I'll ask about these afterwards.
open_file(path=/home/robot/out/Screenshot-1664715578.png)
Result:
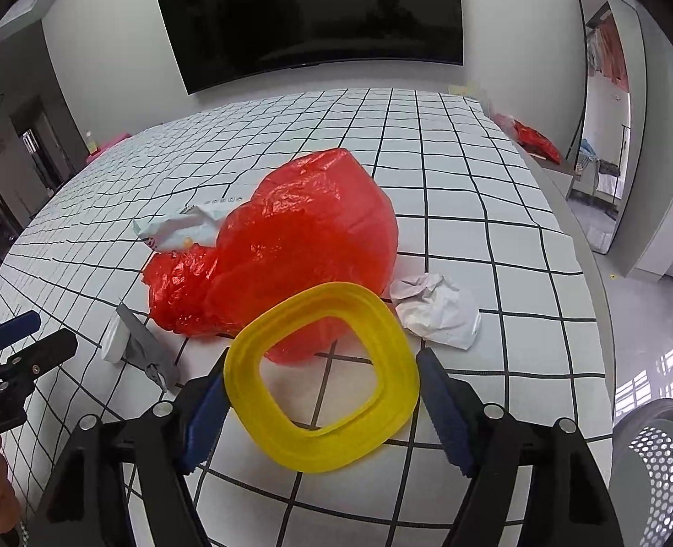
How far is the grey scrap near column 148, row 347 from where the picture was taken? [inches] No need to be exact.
5 in
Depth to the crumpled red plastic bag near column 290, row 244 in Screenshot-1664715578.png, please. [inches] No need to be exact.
4 in
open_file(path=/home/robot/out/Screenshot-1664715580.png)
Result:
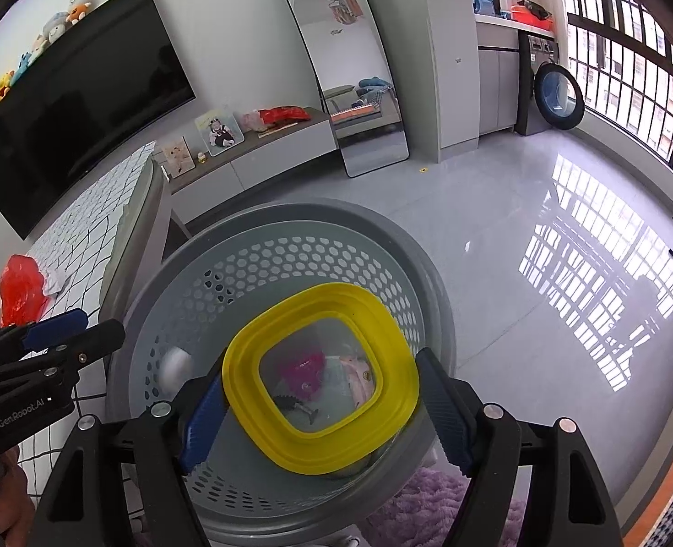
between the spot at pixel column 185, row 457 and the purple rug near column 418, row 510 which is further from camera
the purple rug near column 418, row 510
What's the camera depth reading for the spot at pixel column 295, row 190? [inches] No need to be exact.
61 in
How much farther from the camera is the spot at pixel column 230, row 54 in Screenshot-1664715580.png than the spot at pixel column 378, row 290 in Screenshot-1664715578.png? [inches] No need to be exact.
35 in
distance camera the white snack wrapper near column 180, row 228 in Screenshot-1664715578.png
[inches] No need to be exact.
6 in
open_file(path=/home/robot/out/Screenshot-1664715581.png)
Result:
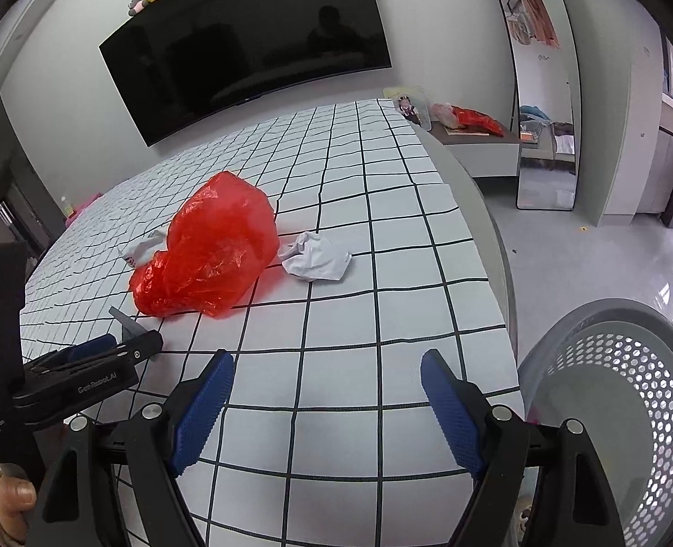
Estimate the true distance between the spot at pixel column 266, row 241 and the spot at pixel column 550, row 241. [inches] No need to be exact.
55 in
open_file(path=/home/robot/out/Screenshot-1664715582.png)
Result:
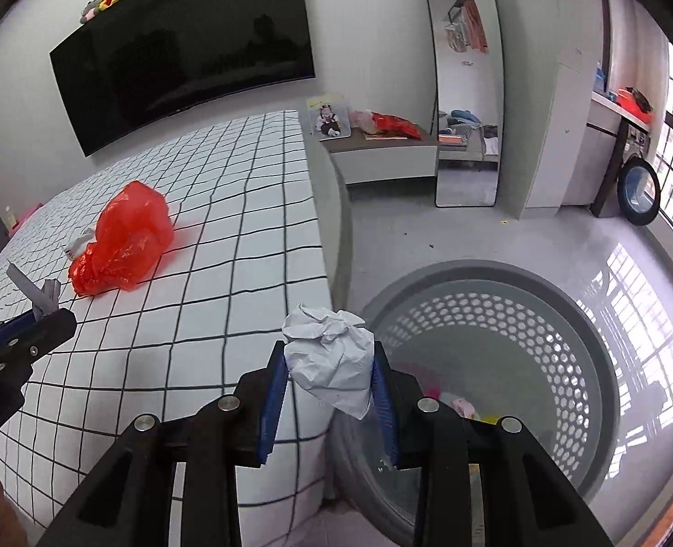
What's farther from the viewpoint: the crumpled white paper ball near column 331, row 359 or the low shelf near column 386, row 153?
the low shelf
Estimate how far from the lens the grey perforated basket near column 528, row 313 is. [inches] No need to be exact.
10 in
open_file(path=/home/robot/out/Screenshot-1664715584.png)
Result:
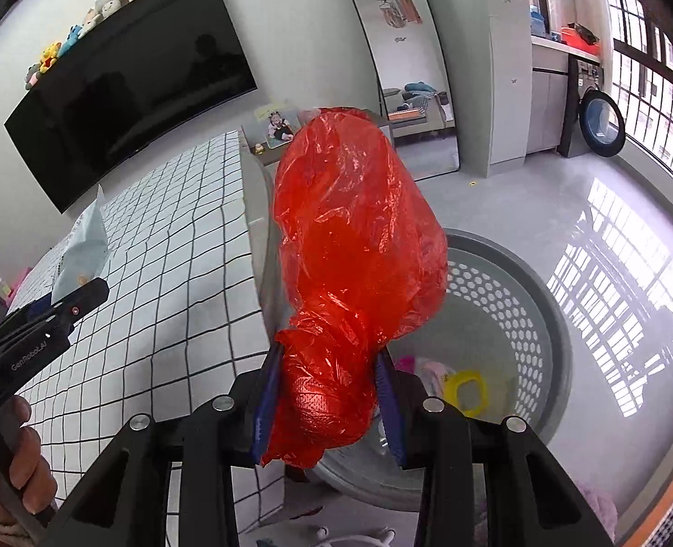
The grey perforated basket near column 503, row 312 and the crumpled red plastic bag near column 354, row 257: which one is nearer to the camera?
the crumpled red plastic bag
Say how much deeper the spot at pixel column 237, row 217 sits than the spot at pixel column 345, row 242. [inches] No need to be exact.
9 in
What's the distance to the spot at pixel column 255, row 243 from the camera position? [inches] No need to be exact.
12 in
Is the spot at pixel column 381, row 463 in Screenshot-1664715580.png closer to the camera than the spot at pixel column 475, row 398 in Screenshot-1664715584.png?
yep
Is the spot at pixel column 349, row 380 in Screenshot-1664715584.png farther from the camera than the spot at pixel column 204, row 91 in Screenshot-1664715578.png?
nope
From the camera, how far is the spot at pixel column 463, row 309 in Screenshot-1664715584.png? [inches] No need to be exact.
13 in
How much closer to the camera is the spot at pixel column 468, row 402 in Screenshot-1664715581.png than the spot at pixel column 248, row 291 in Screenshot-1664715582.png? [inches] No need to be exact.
5 in
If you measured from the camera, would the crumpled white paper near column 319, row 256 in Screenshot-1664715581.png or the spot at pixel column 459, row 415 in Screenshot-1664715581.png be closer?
the spot at pixel column 459, row 415 in Screenshot-1664715581.png
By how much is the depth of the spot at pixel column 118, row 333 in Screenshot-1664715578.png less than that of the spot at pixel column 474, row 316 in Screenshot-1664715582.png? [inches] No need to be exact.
6 in
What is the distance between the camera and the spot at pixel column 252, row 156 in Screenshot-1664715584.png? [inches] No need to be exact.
19 in
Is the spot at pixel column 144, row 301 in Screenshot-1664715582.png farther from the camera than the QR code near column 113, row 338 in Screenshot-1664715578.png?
yep
